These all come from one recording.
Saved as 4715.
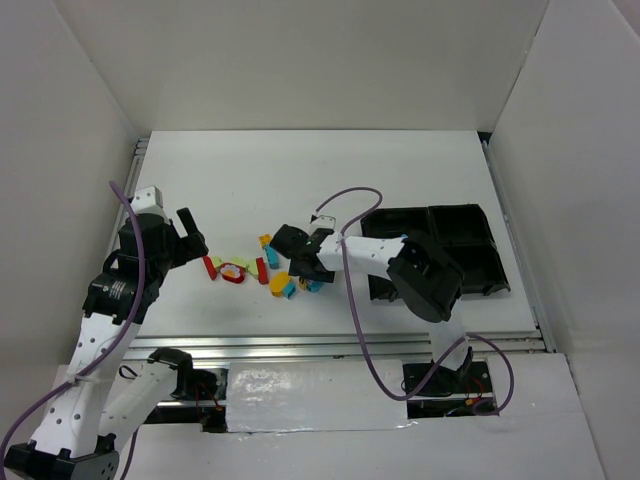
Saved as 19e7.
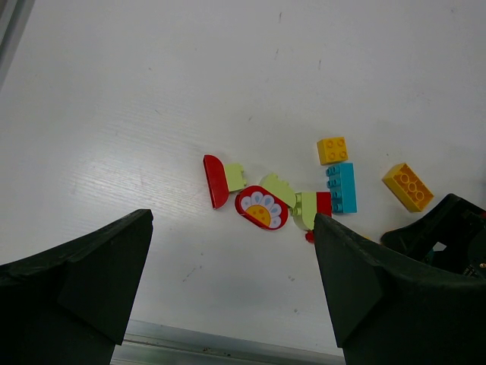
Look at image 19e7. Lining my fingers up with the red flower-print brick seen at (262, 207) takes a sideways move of 0.03 meters right.
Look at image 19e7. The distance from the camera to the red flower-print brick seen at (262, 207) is 0.35 meters.
